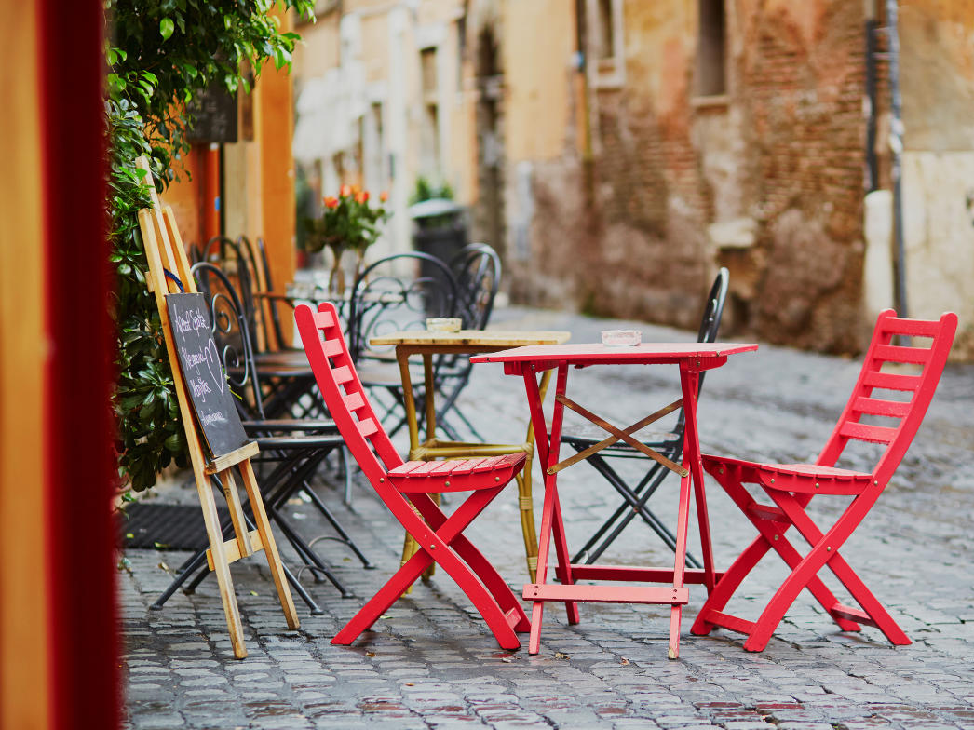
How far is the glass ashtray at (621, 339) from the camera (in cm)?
927.4
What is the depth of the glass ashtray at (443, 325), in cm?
1064.6
